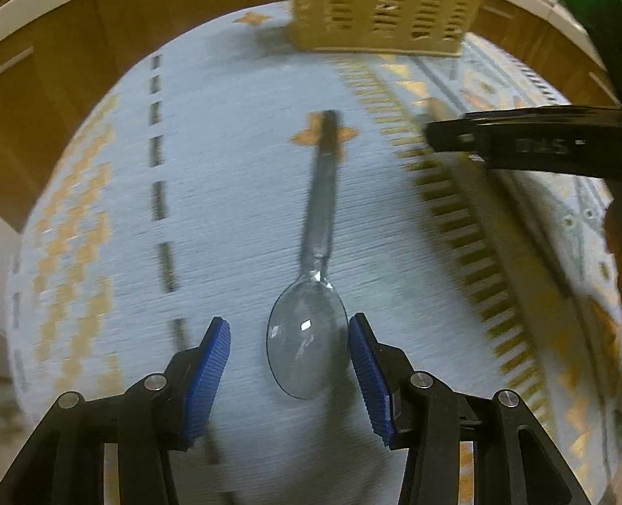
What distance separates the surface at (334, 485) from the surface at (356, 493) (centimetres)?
1.1
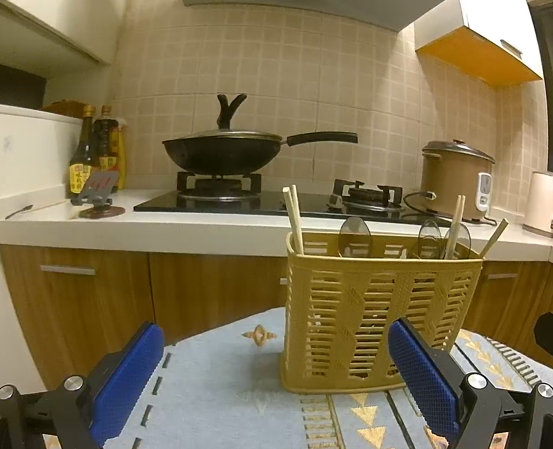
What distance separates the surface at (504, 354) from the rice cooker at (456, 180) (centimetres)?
62.4
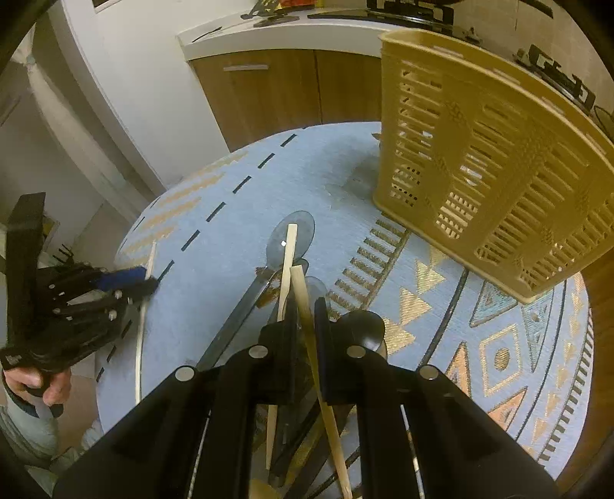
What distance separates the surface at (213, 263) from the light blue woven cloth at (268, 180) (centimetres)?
10.1
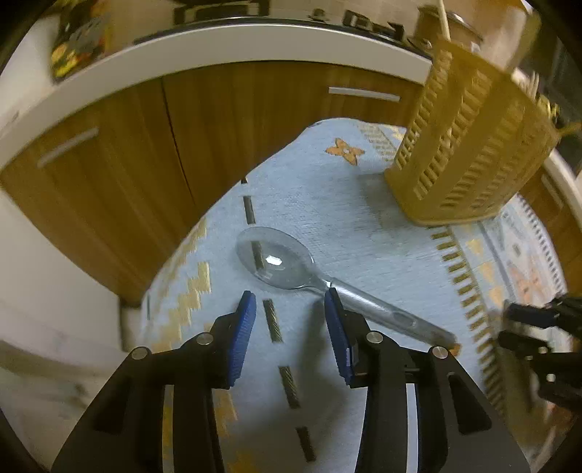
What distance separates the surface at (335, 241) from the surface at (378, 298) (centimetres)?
4.9
